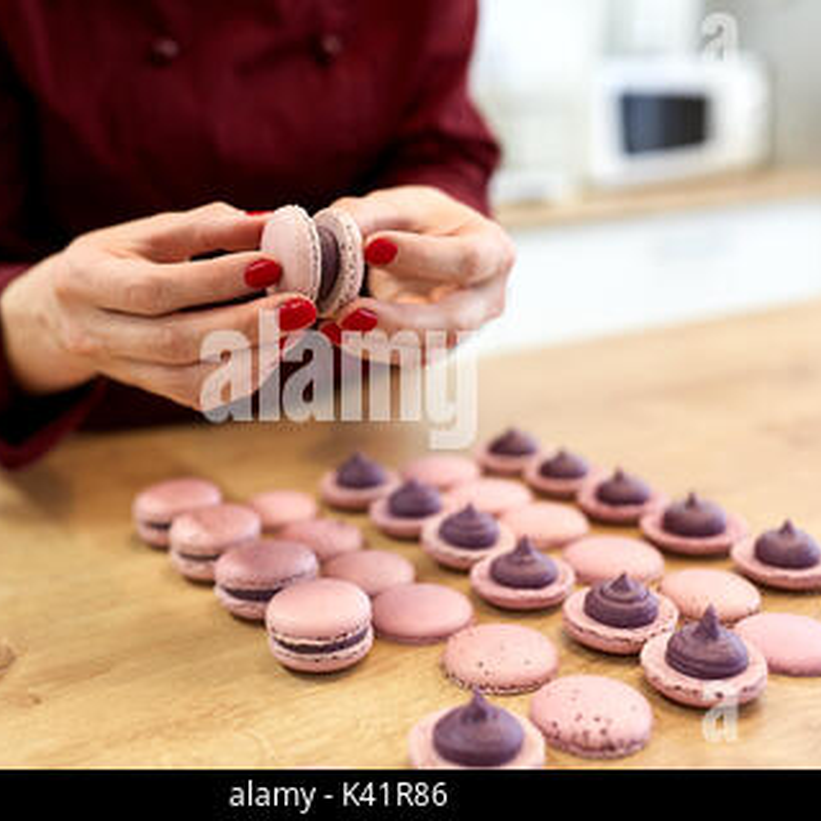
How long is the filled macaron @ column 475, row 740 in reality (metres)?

~0.044 metres

